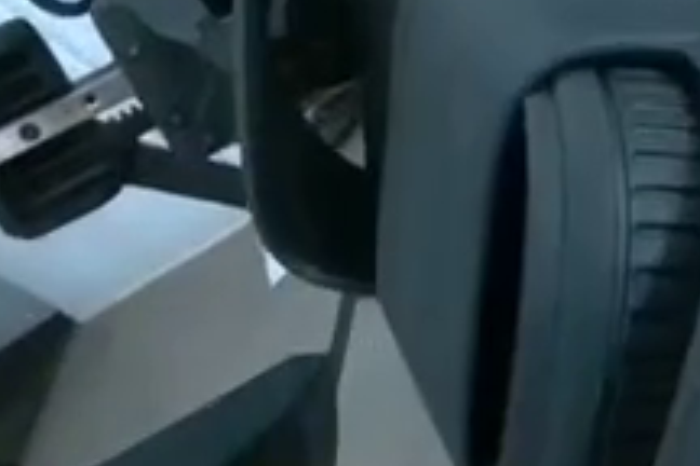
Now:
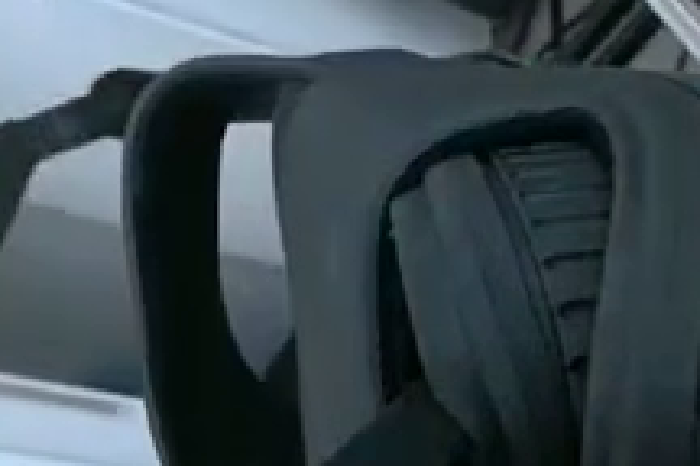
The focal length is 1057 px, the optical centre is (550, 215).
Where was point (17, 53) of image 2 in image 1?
out of view
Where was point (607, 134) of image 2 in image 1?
on the gripper
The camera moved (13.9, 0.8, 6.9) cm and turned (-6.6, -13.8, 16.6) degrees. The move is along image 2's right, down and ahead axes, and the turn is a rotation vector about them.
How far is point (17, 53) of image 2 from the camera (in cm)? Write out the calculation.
In image 1: out of view, so can't triangulate
Depth ≈ 309.2 cm
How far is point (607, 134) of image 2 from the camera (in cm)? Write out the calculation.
In image 1: it moves with the camera, so can't triangulate
Depth ≈ 8.8 cm
